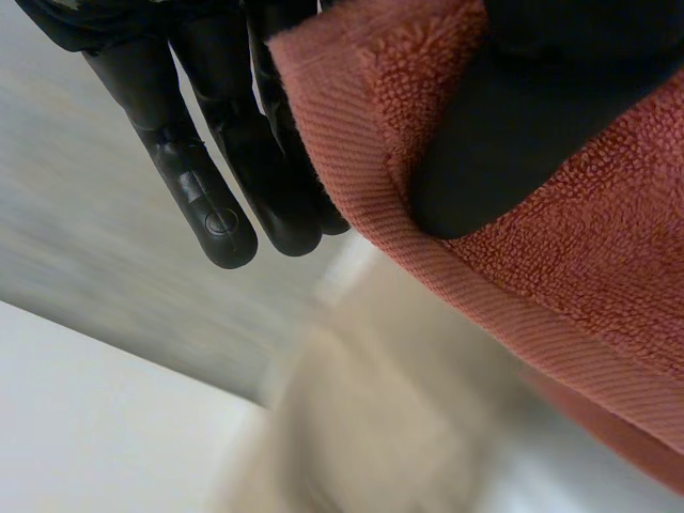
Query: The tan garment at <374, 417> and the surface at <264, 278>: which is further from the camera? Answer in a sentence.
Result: Between the tan garment at <374, 417> and the surface at <264, 278>, the more distant from the lens is the surface at <264, 278>.
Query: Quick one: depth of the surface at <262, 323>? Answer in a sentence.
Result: Along the camera's viewing axis, the surface at <262, 323> is 66 cm out.
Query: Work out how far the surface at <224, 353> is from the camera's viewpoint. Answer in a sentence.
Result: The estimated depth of the surface at <224, 353> from the camera is 66 cm.
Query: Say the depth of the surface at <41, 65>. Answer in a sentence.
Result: The scene depth at the surface at <41, 65> is 50 cm.
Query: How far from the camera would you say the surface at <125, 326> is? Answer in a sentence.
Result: In this image, the depth of the surface at <125, 326> is roughly 61 cm.
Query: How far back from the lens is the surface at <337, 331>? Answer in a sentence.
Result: The estimated depth of the surface at <337, 331> from the camera is 29 cm.
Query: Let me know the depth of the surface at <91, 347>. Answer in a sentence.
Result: The distance between the lens and the surface at <91, 347> is 58 cm.
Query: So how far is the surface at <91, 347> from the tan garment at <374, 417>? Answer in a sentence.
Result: The Euclidean distance from the surface at <91, 347> to the tan garment at <374, 417> measures 49 cm.
